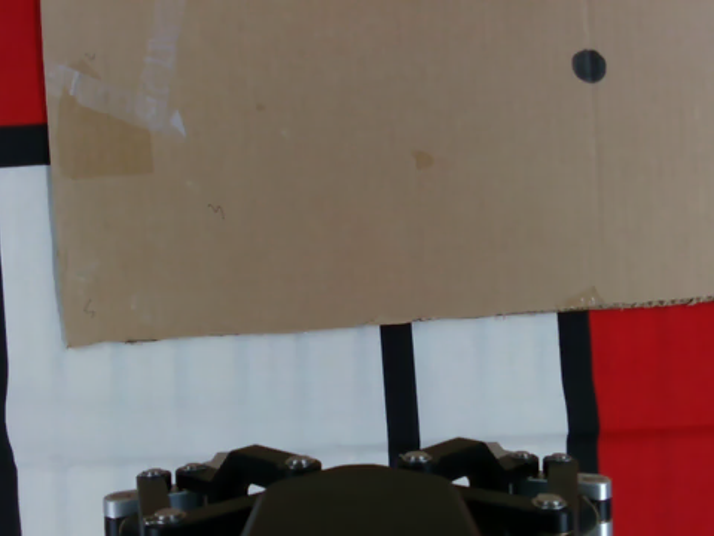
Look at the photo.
Is the point at [161, 100] nearer than 70 cm to the camera or not? (yes/no) yes
From the viewpoint of this shot, is the point at [631, 157] under 30 cm away? (yes/no) no
Report the depth value at the point at [249, 268]. Use a full sentence. The distance between the lens and the point at [249, 268] is 44.2 cm.
How far is the point at [357, 173] from where the picture was taken? Use a full sentence. The camera is separated from the point at [357, 173] by 44.2 cm.
I'd like the distance from the camera to the point at [119, 288]. Use a full sentence. The point at [119, 288] is at a depth of 44.2 cm.
What's the depth to the point at [255, 240]? Use a full sentence. The camera is separated from the point at [255, 240] by 44.2 cm.
